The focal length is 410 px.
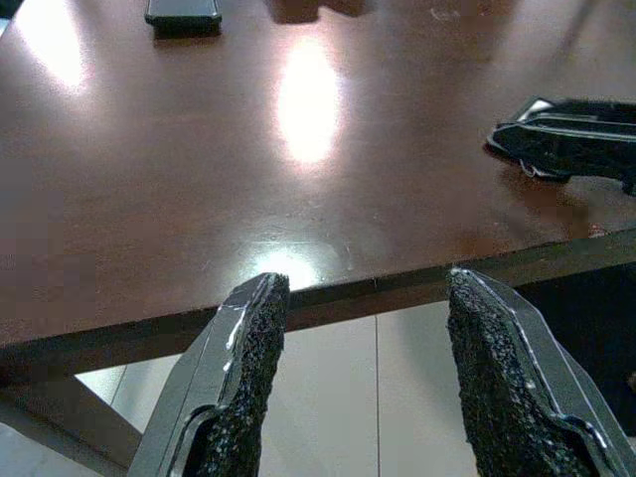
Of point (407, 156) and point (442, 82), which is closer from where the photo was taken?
point (407, 156)

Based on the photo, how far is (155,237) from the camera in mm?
206

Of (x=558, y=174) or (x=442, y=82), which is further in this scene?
(x=442, y=82)

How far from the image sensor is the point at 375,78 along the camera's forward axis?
321 millimetres

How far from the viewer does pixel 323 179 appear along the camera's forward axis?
0.24 meters

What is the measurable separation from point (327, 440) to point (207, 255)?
70.4 cm

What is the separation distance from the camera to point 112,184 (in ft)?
0.76

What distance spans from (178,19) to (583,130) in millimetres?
338

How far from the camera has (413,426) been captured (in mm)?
803

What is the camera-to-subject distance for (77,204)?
0.22 m

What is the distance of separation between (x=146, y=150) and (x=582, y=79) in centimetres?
34.4

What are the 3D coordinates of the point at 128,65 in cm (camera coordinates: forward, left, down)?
(32.1, 14.9, -14.1)

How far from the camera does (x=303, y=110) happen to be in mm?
286

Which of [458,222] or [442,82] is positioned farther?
[442,82]

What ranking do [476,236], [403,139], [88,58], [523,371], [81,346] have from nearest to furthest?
1. [523,371]
2. [81,346]
3. [476,236]
4. [403,139]
5. [88,58]

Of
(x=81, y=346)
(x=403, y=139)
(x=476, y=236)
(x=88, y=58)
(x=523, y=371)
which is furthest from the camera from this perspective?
(x=88, y=58)

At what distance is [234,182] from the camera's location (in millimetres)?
235

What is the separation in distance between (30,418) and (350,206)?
7.80 inches

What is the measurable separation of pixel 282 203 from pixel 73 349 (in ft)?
0.40

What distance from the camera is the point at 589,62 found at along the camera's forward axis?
0.35 meters

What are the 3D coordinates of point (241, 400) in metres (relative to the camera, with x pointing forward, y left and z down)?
(0.070, 0.013, 0.028)

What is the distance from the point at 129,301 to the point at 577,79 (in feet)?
1.22

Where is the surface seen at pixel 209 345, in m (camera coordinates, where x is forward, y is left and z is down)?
(0.078, 0.020, 0.020)
